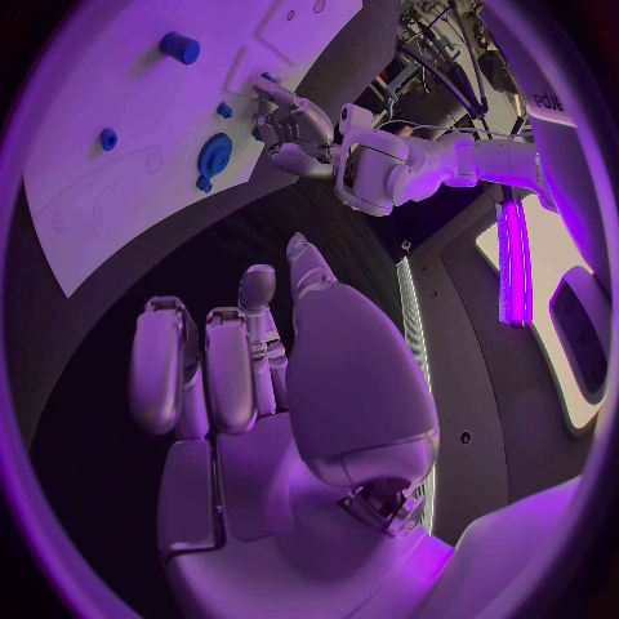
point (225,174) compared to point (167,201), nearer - point (167,201)
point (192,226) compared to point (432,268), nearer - point (192,226)
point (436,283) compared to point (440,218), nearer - point (436,283)
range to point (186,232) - 0.302 m
